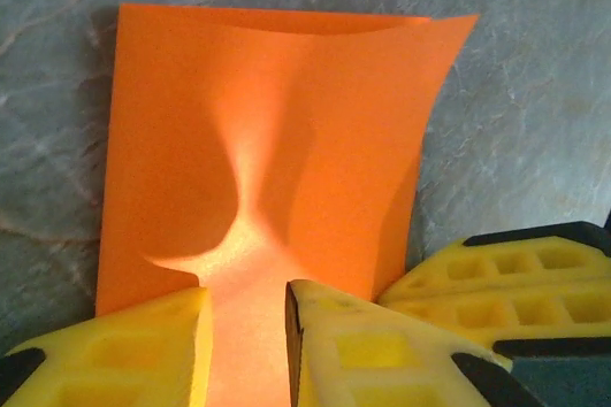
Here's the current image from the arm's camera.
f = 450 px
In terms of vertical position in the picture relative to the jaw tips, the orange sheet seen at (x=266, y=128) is further up.
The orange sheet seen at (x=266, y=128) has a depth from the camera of 9.3 centimeters.
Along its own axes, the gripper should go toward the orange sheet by 0.4 centimeters right and 3.3 centimeters up.
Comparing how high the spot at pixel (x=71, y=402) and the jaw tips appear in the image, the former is lower.
